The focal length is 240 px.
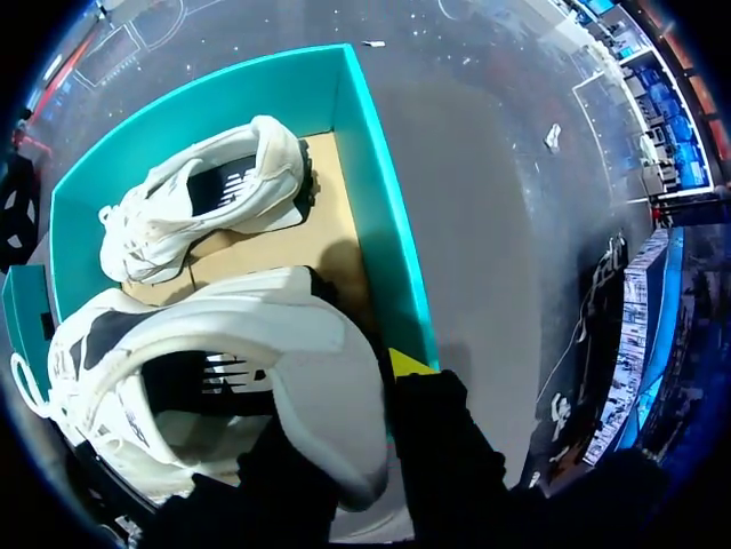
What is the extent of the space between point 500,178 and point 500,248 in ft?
0.361

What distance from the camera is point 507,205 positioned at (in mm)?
325

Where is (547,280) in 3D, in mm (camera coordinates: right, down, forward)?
(1176, 118, 1297)

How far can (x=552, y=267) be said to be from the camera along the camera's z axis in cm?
130.5

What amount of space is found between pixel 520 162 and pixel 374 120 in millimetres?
1561

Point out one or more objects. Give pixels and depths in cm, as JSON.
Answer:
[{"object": "box", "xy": [378, 207], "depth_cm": 16.5}]

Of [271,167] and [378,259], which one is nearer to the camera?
[271,167]

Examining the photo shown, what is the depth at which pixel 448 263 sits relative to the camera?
0.304m

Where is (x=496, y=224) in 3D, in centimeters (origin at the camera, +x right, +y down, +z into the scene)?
(18.4, -5.6, 32.0)

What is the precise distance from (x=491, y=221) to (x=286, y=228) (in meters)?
0.277

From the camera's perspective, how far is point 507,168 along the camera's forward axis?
1.069 feet

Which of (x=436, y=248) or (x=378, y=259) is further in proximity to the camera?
(x=436, y=248)

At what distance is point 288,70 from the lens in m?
0.140

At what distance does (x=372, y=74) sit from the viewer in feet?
0.928

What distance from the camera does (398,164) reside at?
0.291 m

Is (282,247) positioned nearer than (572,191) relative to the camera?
Yes

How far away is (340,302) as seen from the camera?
269 millimetres

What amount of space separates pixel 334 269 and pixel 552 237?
1.655 meters
